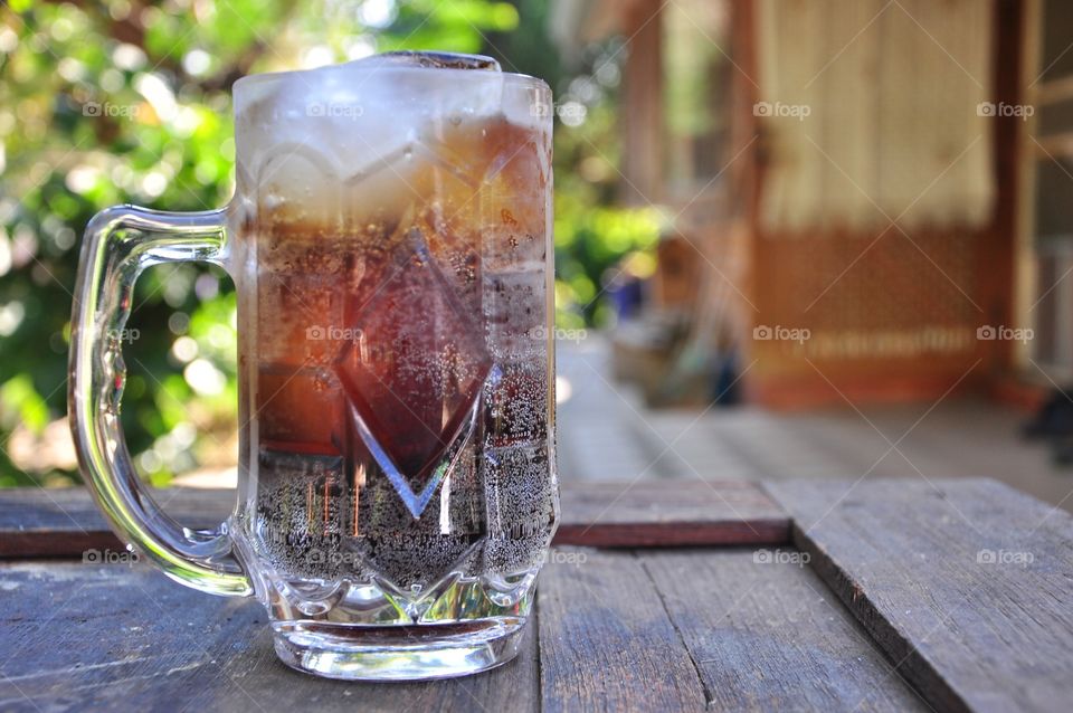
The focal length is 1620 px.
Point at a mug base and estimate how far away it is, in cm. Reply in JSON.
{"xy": [398, 648], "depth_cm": 39.1}
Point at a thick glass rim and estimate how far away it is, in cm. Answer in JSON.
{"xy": [390, 70], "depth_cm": 39.7}
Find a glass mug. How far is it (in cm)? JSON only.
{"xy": [360, 365], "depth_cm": 39.8}
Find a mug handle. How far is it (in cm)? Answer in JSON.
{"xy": [107, 377], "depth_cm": 40.3}
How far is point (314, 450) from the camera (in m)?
0.400
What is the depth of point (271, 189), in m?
0.405
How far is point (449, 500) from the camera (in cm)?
39.7
